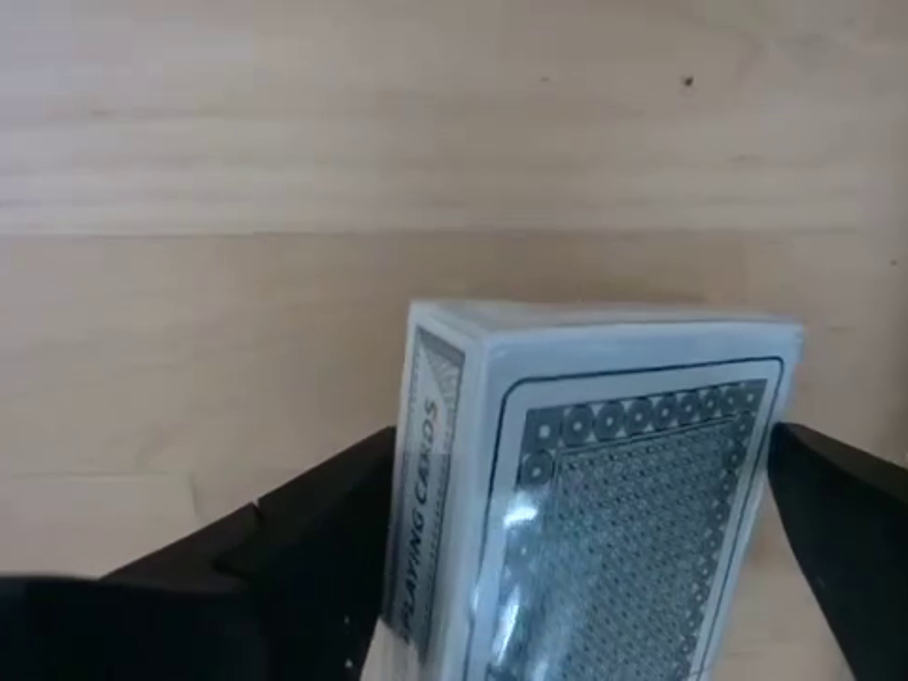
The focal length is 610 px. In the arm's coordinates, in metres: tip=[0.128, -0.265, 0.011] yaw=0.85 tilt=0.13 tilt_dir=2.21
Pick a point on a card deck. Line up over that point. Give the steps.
Card deck: at (594, 471)
Going straight down, the gripper lands at: (588, 447)
Error right in the picture ≈ -0.002 m
Error up in the picture ≈ 0.005 m, after correcting for the viewing angle (in raw pixels, the point is below the landing spot)
Picture right, in the arm's axes = (cos(yaw), sin(yaw)) = (cos(0.85), sin(0.85)) = (0.660, 0.751)
Picture up, in the arm's axes = (-sin(yaw), cos(yaw)) = (-0.751, 0.660)
Move = error right × picture right + error up × picture up = -0.002 × (0.660, 0.751) + 0.005 × (-0.751, 0.660) = (-0.005, 0.002) m
Goal = tip + move = (0.128, -0.265) + (-0.005, 0.002) = (0.123, -0.263) m
Distance to move = √((-0.005)² + 0.002²) = 0.005 m
Lined up already (within 0.02 m)? 0.005 < 0.02, so yes
